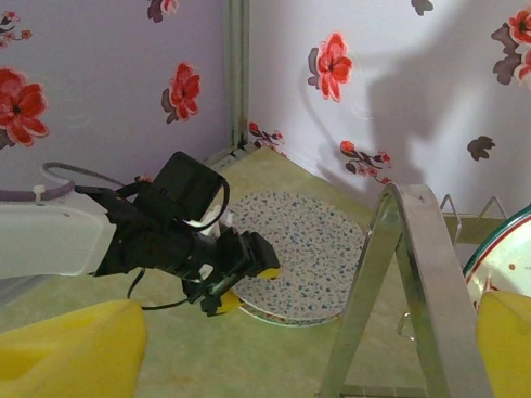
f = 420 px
### For this image, determine the depth of the rack bar at x=406, y=226.
0.205m.

### In this wrist-cam shot, is the rack bar at x=406, y=226 on the left or the right side of the fingers?
Right.

